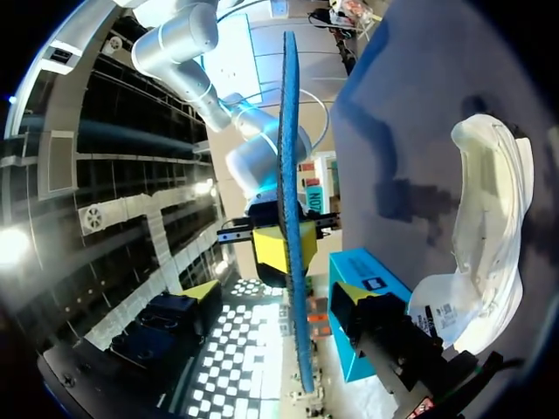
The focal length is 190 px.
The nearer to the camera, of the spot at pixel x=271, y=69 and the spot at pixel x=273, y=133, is the spot at pixel x=273, y=133.
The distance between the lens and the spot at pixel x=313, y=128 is 1.89 m.
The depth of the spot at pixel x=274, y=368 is 4.26 m.
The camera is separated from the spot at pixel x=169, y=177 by 5.05 m.
